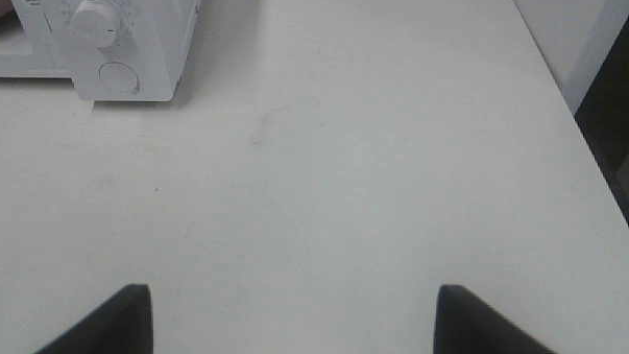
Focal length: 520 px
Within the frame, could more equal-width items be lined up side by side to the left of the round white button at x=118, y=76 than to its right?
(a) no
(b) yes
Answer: (a) no
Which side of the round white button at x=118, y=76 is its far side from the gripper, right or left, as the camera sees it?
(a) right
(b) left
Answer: (b) left
